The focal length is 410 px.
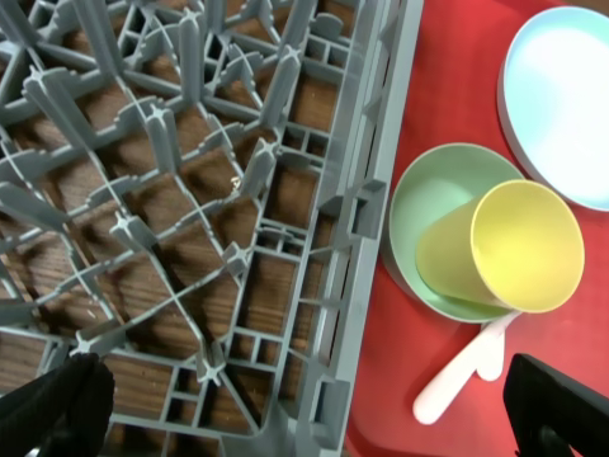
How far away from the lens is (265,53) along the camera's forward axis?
291mm

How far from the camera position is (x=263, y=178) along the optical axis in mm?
224

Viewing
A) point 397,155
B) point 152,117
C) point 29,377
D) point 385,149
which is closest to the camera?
point 152,117

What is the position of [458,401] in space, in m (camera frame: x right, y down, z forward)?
(0.113, 0.127, 0.298)

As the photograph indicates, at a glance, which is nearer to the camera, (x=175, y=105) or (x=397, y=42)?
(x=397, y=42)

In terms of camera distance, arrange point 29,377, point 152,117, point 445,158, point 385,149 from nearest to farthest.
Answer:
point 152,117
point 385,149
point 29,377
point 445,158

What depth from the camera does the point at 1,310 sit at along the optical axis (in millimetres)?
194

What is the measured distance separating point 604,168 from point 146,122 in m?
0.382

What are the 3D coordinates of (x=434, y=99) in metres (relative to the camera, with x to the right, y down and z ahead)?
(0.106, -0.105, 0.333)

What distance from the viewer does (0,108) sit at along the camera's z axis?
23.5 cm

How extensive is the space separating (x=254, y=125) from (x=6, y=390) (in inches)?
8.44

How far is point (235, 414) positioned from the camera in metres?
0.256

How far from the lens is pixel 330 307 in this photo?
0.702ft

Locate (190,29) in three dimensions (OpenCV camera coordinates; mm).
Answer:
(-55, -97, 201)

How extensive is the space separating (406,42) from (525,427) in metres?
0.194

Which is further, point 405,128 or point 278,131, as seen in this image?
point 405,128

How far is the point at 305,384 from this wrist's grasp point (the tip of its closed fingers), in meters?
0.144

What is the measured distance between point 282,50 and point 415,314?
0.212 meters

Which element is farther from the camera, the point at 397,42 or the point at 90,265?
the point at 90,265

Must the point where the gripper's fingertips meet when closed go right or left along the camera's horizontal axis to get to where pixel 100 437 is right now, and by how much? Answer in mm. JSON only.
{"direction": "left", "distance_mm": 46}

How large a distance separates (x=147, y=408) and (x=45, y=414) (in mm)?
197

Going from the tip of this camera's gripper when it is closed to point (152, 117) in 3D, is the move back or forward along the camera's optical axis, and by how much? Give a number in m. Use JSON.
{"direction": "forward", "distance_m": 0.089}

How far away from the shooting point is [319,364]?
0.206 meters

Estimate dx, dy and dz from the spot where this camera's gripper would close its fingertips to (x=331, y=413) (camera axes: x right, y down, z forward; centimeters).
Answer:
(1.3, 5.2, 9.5)

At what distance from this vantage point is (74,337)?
0.245 metres

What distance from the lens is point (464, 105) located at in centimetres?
33.9

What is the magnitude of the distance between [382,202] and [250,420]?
155 millimetres
